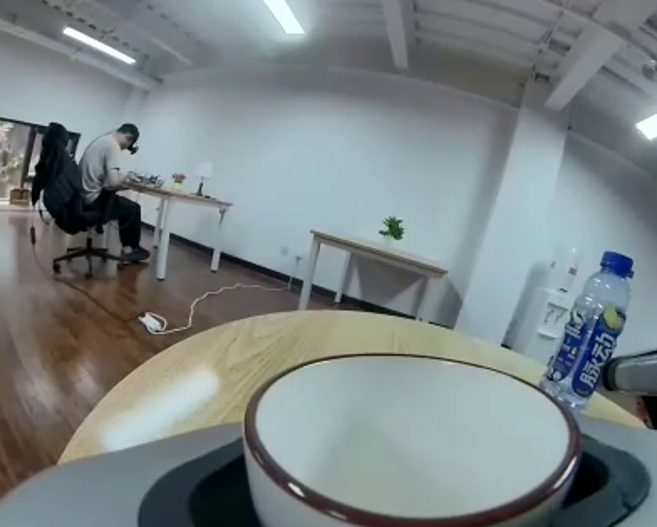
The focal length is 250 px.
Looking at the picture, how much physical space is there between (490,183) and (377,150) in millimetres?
1223

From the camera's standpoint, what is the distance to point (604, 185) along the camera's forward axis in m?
1.638

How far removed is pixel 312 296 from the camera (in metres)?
2.844

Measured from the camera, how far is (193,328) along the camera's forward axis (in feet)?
5.427

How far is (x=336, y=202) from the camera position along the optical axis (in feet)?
9.185

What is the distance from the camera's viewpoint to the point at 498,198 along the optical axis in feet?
6.557

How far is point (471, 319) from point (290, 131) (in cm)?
290.9

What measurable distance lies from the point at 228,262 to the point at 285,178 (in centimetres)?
127.9

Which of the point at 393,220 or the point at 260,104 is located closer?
the point at 393,220

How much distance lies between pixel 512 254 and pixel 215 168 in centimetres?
370.2

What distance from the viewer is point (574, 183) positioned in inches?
70.58

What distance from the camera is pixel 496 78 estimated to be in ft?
6.485

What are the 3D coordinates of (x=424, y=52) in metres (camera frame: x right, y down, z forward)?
(0.867, -2.336, 2.238)

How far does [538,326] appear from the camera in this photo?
1.749m

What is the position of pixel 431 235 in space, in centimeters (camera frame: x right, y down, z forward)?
(103.4, -30.1, 244.6)

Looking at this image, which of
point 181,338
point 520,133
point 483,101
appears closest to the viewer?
point 181,338

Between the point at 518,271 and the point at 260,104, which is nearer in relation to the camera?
the point at 518,271

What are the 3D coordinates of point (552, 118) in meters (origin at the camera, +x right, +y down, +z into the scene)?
(2.054, -1.542, 1.698)

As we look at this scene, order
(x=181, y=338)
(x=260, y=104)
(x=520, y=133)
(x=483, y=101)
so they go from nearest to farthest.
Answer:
1. (x=181, y=338)
2. (x=520, y=133)
3. (x=483, y=101)
4. (x=260, y=104)

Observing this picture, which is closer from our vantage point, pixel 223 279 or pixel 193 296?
pixel 193 296

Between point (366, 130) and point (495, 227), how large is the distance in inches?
66.79

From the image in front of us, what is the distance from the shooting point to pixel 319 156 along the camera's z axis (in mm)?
2826

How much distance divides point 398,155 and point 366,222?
782mm
